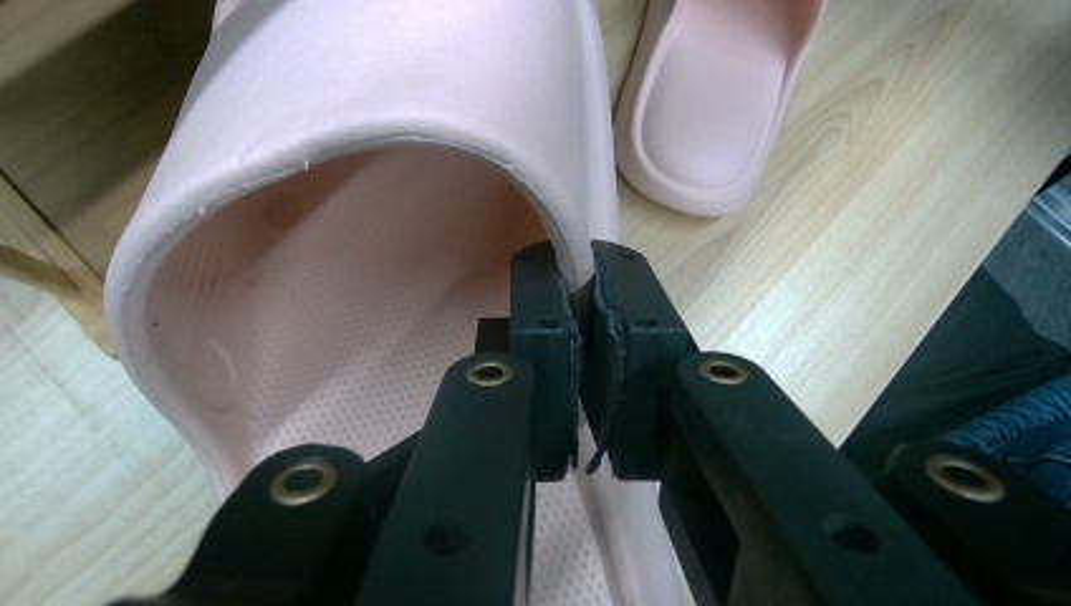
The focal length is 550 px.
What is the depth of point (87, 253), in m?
0.28
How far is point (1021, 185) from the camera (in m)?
0.34
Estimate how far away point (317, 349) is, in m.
0.17
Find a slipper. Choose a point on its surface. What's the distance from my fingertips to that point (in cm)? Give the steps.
Where the fingertips would meet: pixel (560, 279), depth ~ 10.8 cm
Slipper: pixel (721, 114), depth ~ 30.0 cm
Ahead = object depth - fingertip depth = 30.0 - 10.8 = 19.2 cm
Right of the fingertips ~ 9.7 cm
Down from the fingertips ~ -9.9 cm
Distance = sqrt(ahead**2 + right**2 + down**2) = sqrt(19.2**2 + 9.7**2 + (-9.9)**2) = 23.7 cm
